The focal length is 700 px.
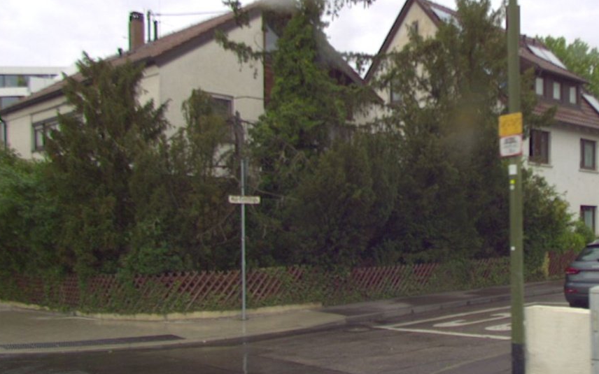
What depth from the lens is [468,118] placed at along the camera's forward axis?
19.7m

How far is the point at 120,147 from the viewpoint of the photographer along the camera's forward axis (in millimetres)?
15489

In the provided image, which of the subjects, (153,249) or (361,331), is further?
(153,249)

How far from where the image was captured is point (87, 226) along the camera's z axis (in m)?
15.4

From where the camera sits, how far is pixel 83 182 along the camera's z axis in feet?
51.3

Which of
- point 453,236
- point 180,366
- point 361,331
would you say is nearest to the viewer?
point 361,331

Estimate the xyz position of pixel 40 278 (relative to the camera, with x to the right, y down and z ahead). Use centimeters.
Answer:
(-614, 218, 1787)

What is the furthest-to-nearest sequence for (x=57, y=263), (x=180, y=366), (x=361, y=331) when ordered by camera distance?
(x=57, y=263) → (x=180, y=366) → (x=361, y=331)

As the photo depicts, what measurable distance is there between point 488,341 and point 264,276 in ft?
17.7

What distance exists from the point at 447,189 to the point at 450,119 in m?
1.76

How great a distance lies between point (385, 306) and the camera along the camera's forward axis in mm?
16329

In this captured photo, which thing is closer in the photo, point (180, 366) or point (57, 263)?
point (180, 366)

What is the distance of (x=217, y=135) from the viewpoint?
14570 millimetres

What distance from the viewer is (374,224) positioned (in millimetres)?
15577

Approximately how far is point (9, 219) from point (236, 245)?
4.86 metres

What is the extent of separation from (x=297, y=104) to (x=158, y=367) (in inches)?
263

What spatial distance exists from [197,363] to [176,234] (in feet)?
8.37

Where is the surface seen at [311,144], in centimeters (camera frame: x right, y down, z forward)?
(33, -100, 1713)

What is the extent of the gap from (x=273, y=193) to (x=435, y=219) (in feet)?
14.0

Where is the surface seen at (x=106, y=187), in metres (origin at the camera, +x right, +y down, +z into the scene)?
(-4.04, 0.03, 15.79)

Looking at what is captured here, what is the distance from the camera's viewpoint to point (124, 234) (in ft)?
56.1

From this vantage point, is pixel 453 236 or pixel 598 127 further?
pixel 598 127

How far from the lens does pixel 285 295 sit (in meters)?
15.0
